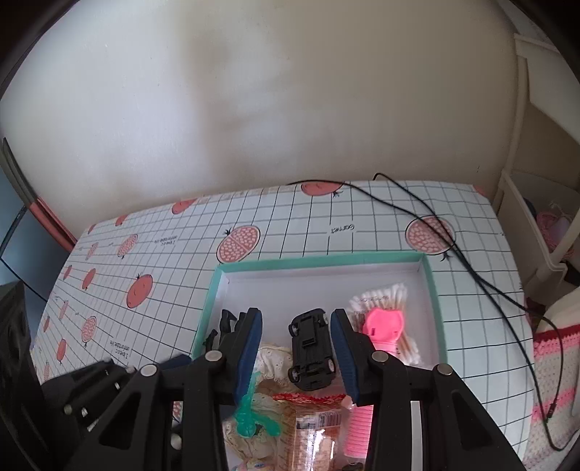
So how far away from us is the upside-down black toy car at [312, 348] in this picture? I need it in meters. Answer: around 0.165 m
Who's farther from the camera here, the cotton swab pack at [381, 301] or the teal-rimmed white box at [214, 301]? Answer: the teal-rimmed white box
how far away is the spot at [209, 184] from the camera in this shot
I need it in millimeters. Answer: around 470 mm
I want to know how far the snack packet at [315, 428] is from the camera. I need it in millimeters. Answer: around 117 mm
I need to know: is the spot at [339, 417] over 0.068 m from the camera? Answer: yes
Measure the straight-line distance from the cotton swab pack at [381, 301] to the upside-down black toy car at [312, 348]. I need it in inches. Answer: around 2.7 in
